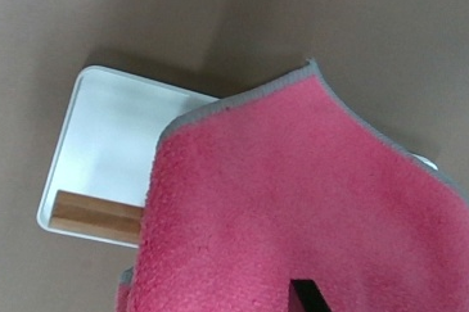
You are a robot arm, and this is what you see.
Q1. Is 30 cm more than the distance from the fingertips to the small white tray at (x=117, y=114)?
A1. Yes.

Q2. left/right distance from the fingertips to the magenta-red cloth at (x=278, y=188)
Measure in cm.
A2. Just about 5.6 cm right.

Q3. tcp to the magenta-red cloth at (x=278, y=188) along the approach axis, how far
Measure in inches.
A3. 2.2 in forward.

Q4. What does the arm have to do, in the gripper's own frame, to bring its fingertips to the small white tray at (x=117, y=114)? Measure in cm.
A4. The gripper should go 2.2 cm left, 4.4 cm up and 12.0 cm forward.

